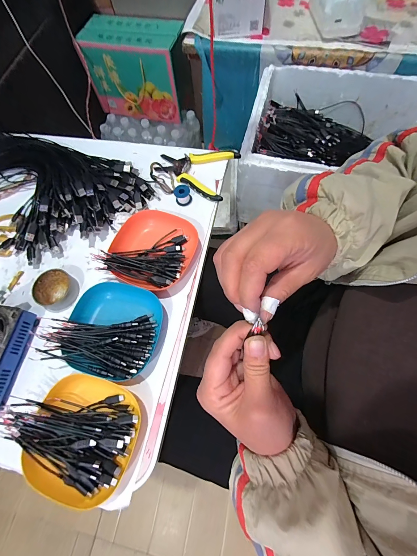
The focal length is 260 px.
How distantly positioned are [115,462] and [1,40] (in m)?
0.97

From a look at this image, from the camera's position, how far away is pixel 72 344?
37.9cm

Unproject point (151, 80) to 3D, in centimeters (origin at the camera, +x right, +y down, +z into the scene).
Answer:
(-18.5, -64.3, 85.9)

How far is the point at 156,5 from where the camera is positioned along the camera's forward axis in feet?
2.67

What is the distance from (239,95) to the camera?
29.74 inches

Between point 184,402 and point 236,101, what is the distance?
0.81 metres

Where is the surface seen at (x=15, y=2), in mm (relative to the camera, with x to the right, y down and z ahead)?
(-447, -639, 610)

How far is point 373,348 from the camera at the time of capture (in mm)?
227

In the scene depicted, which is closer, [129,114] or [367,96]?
[367,96]

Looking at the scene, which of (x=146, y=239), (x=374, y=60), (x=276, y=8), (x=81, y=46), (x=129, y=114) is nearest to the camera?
(x=146, y=239)

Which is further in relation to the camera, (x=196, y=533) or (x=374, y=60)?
(x=196, y=533)

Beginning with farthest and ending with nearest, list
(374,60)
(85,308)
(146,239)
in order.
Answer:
(374,60)
(146,239)
(85,308)

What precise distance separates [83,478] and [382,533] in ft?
1.04

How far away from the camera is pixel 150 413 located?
0.36 metres

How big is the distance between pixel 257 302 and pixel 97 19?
3.676 feet

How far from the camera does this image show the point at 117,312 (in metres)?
0.42

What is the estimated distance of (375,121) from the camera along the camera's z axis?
0.71 meters

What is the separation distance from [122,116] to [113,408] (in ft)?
3.42

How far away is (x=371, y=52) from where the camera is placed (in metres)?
0.60

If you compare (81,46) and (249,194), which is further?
(81,46)

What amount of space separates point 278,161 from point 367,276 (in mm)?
370

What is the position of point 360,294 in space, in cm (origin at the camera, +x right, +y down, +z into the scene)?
(15.1, 1.7, 26.1)

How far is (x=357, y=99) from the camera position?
26.52 inches
